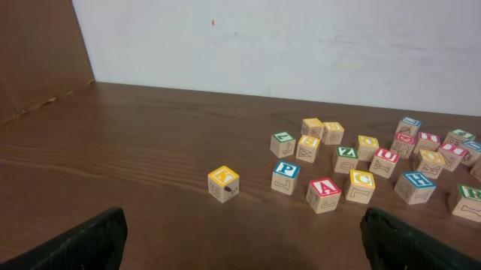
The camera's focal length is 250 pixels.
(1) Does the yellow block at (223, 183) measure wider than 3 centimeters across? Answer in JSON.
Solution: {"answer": true}
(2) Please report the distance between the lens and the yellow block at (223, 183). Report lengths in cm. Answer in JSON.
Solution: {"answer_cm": 30.3}
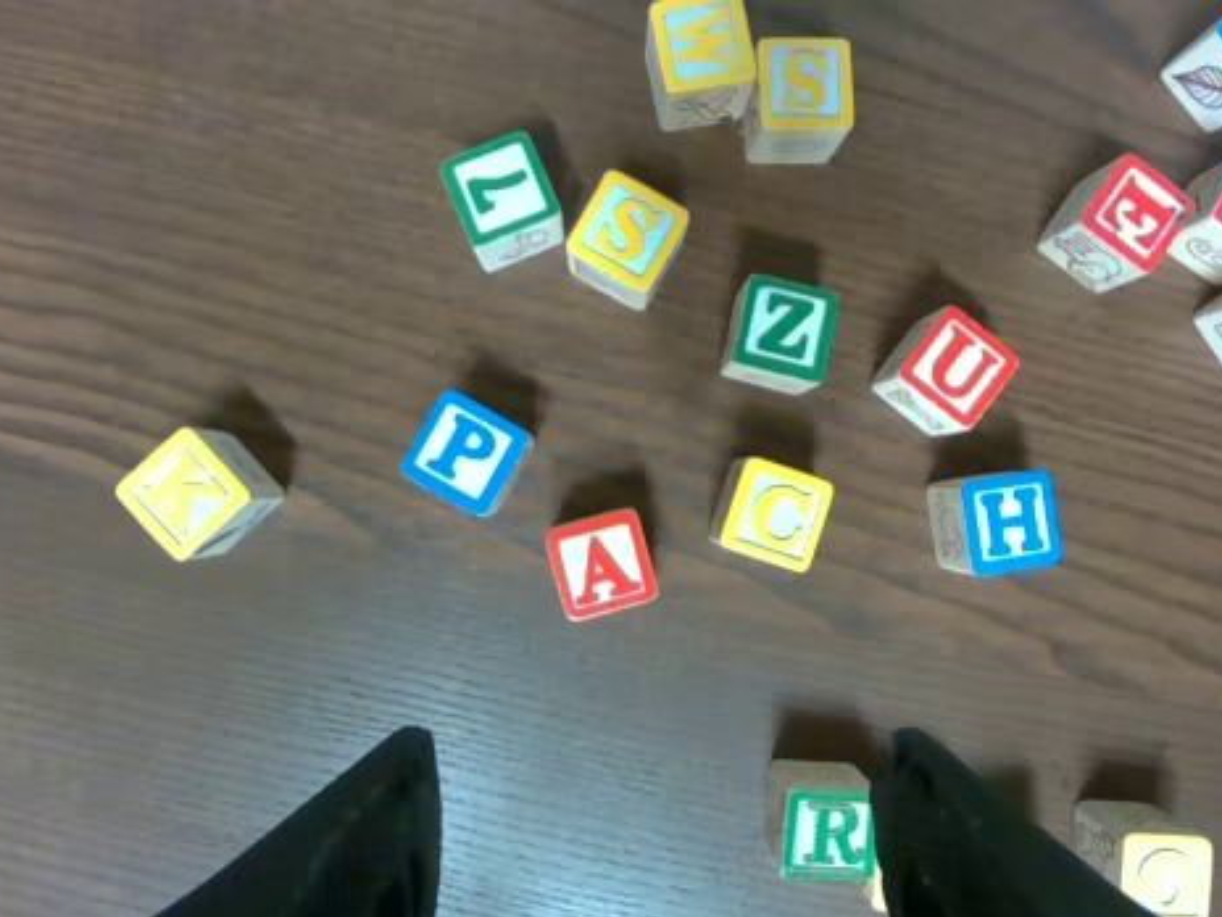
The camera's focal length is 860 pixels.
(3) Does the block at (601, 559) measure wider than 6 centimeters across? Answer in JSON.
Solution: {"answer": false}
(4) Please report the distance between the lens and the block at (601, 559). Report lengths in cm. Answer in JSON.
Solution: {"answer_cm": 26.5}
